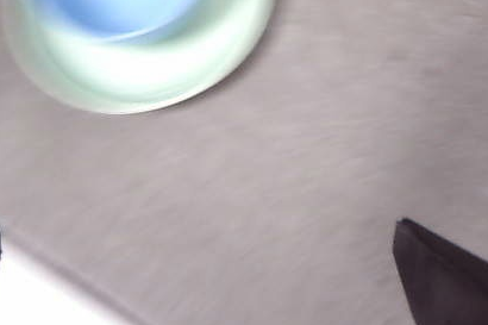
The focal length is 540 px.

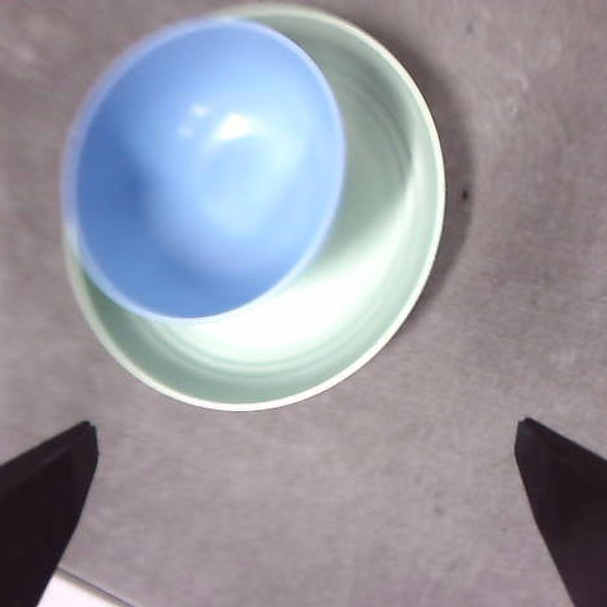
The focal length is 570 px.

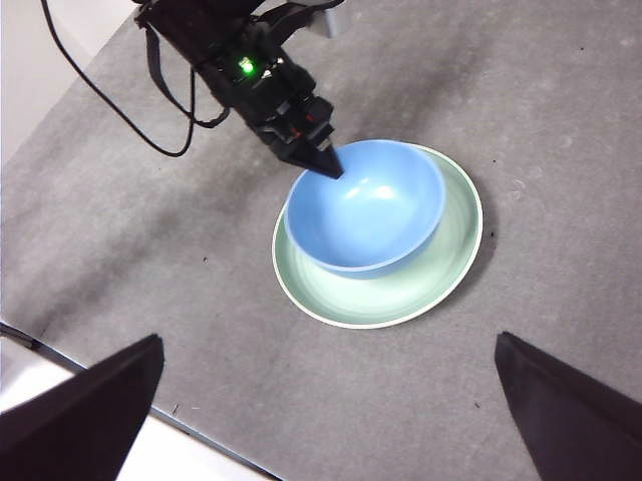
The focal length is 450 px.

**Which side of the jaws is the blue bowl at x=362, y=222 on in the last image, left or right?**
right

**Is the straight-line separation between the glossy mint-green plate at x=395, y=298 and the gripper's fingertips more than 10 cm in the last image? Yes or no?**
yes

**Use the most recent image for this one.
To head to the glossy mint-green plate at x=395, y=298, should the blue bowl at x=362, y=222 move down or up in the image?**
down

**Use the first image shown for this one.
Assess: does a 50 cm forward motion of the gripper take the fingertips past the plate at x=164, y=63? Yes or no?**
yes

